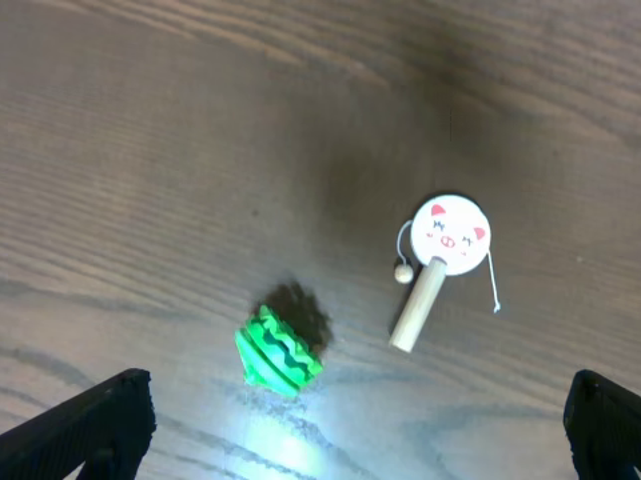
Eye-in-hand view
true width of the small green toy - 4.6 centimetres
depth at the pig-face rattle drum - 27.3 centimetres
